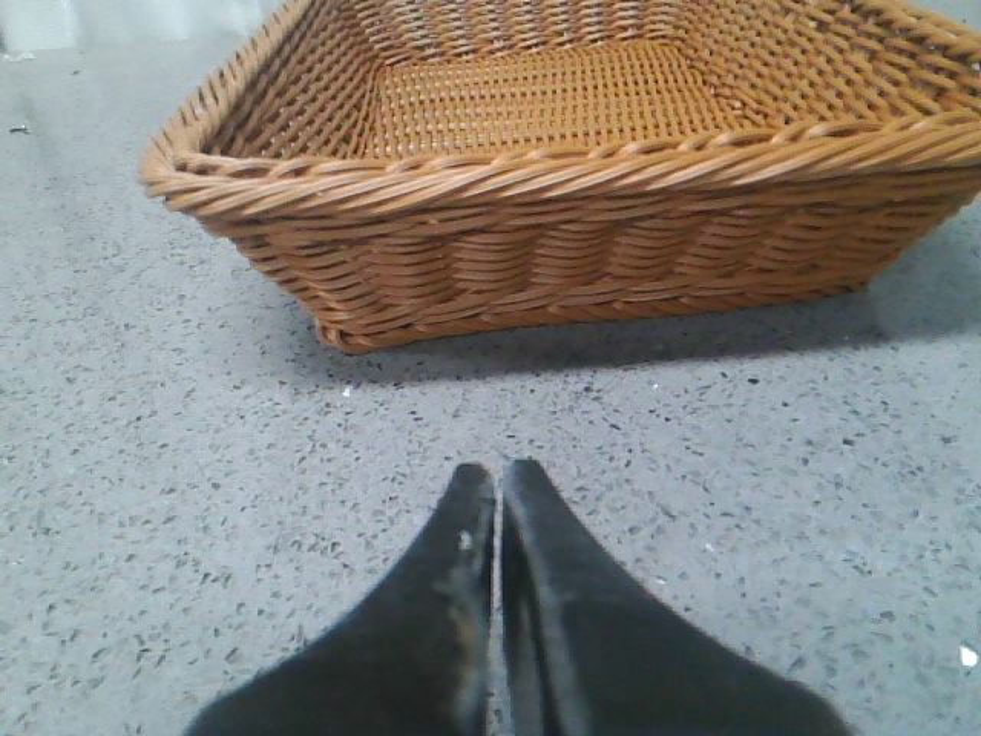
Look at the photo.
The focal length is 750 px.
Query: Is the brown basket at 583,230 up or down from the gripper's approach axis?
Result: up
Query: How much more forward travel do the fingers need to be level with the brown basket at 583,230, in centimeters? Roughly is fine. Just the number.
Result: 9
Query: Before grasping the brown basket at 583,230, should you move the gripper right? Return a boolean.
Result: true
